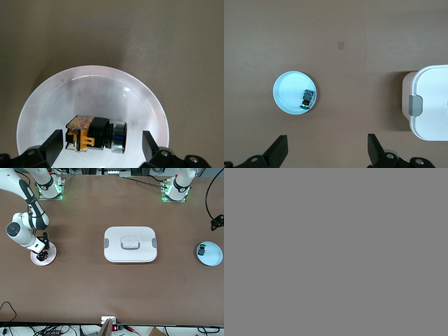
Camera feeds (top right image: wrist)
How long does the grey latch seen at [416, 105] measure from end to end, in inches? 2.5 in
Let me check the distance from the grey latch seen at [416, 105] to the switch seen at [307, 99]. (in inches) 15.2 in
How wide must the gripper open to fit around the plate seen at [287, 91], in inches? 7.4 in
